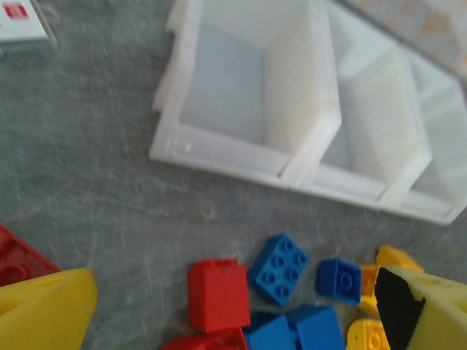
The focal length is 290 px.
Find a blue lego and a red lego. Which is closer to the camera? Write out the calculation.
Blue lego: at (339, 277), depth ~ 25.1 cm
Red lego: at (217, 286), depth ~ 18.6 cm
Comparison: 18.6 < 25.1
Closer: red lego
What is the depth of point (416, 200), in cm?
30.7
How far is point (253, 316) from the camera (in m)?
0.217
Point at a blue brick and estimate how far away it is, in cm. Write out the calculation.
Pixel: (278, 267)
Edge pixels: (262, 296), (291, 240)
Span in pixels = sqrt((291 - 262)**2 + (296 - 240)**2) = 63 px
Real span ~ 5.0 cm
Depth = focal length * real span / span in pixels = 290 * 5.0 / 63 = 23.0 cm
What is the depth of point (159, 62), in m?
0.257
